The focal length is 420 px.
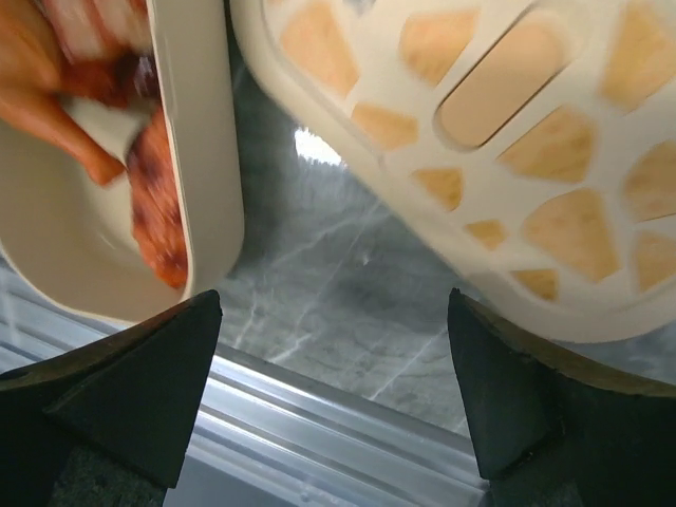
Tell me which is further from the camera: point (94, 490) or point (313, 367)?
point (313, 367)

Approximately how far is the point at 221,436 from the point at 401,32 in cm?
23.5

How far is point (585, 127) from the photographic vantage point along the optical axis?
4.76 inches

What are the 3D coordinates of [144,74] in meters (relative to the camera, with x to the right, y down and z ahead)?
(-0.070, -0.061, 0.143)

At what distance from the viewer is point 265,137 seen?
0.544ft

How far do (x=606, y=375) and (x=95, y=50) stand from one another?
0.162 metres

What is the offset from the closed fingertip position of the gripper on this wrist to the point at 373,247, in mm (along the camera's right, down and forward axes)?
(16, -20, 20)

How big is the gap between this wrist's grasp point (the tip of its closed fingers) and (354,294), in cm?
3.3

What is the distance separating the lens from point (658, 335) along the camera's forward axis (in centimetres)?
14.7

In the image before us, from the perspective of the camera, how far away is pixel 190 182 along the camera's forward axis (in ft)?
0.453

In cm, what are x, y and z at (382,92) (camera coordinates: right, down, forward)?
(1.2, -5.2, 13.4)

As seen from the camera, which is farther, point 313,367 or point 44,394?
point 313,367

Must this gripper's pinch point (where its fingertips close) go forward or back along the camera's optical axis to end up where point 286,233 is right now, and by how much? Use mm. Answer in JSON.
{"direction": "forward", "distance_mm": 31}

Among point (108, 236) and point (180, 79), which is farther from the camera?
point (108, 236)

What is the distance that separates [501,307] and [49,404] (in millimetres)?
140

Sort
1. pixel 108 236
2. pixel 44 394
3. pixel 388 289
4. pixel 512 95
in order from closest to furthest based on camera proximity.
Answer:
pixel 44 394 < pixel 512 95 < pixel 388 289 < pixel 108 236

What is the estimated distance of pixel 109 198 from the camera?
19.4 cm

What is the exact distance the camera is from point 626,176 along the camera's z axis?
0.123 meters

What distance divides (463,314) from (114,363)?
9.5 cm

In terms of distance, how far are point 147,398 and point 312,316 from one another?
0.101m

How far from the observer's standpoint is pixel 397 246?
166 mm

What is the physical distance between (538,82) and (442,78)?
0.028 meters

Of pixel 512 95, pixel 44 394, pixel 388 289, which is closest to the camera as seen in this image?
pixel 44 394

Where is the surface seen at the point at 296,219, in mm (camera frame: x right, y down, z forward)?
(-21, -14, 176)

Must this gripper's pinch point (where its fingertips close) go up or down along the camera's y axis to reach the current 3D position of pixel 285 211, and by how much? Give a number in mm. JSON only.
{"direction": "up", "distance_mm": 35}

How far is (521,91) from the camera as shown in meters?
0.122

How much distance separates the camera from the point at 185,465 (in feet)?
0.891
